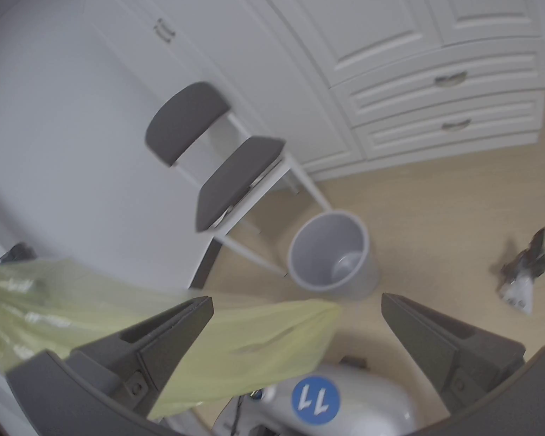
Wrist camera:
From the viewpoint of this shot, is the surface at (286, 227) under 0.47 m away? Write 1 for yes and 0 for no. 0
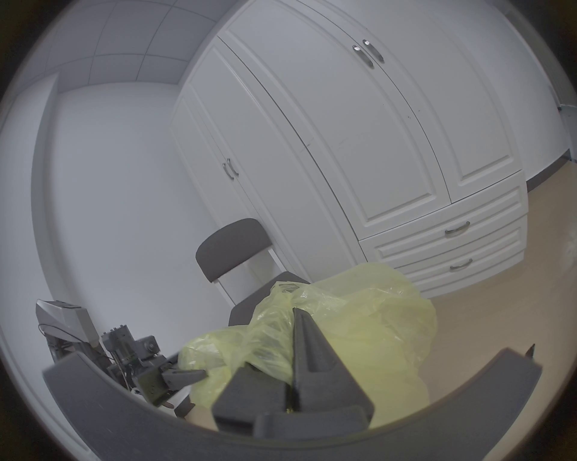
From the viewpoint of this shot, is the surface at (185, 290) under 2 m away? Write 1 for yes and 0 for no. 1
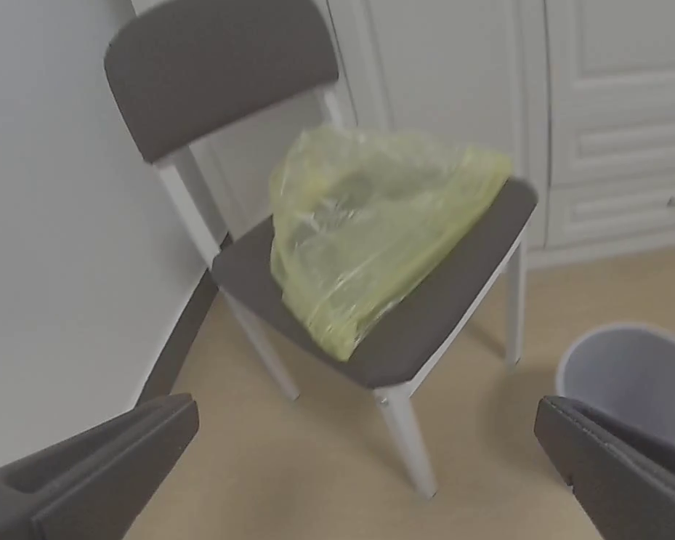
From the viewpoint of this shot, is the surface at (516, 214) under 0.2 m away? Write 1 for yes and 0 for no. 0
